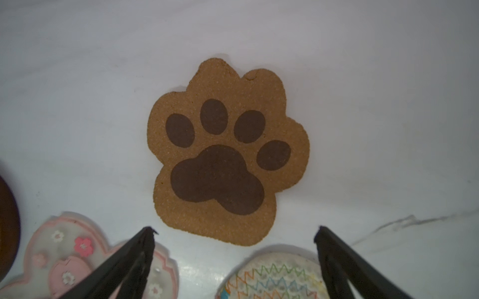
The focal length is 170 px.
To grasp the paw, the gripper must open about 12.0 cm.
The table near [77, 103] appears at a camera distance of 13.1 cm.
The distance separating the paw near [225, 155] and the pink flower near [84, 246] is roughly 12.9 cm.
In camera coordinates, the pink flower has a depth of 13.0 cm.
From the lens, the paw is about 12.3 cm away.
